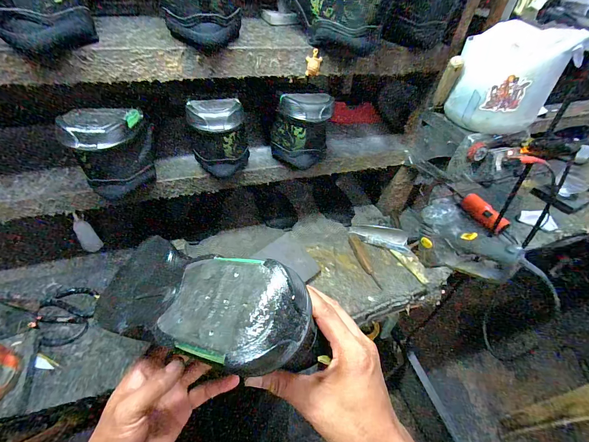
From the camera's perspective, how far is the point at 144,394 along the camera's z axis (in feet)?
0.889

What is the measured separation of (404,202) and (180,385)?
637 mm

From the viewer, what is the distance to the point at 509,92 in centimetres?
43.7

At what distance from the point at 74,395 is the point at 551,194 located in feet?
4.007

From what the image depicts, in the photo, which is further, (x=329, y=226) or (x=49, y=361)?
(x=329, y=226)

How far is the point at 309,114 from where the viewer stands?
0.450 meters

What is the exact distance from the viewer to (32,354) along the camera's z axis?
45.7 cm

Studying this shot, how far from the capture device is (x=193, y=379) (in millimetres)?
338

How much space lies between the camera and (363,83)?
0.553 m

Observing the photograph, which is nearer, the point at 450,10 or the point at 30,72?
the point at 30,72

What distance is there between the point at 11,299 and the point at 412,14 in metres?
0.871

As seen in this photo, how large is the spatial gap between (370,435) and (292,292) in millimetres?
131

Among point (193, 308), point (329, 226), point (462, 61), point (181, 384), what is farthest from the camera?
point (329, 226)

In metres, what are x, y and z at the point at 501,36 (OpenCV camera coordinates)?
(0.317, -0.282, 0.441)

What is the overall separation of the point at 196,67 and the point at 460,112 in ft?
1.419

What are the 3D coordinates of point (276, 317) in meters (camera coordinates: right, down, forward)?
(-0.013, 0.071, 0.213)

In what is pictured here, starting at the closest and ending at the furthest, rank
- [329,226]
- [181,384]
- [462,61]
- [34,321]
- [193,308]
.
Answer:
[193,308] < [181,384] < [462,61] < [34,321] < [329,226]

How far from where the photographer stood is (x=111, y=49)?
34.5cm

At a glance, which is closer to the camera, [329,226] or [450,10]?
[450,10]

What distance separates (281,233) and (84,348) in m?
0.418

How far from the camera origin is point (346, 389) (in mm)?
237

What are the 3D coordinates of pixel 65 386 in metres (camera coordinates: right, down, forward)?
(-0.353, 0.255, 0.444)

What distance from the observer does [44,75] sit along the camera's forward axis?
1.107ft
